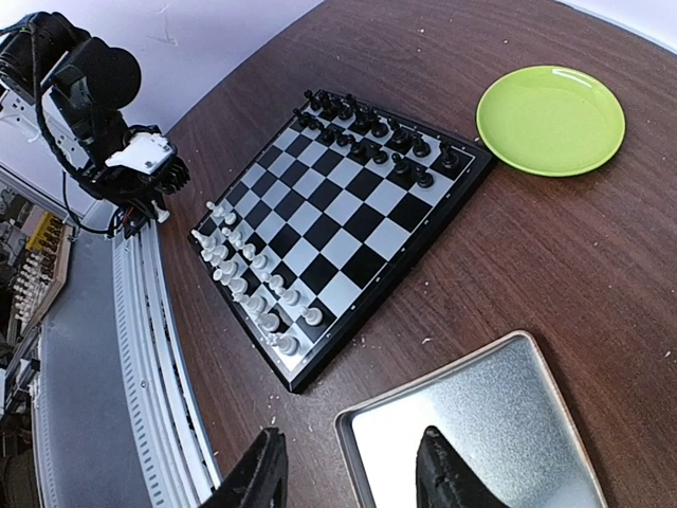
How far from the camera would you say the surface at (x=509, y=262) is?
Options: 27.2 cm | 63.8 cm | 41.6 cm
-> 27.2 cm
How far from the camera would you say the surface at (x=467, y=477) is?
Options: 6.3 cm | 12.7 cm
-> 6.3 cm
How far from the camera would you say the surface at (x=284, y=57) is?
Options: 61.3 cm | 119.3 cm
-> 61.3 cm
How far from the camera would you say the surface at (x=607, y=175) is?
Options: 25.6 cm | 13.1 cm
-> 25.6 cm
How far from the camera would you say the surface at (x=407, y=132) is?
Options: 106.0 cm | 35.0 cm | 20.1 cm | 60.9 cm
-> 35.0 cm
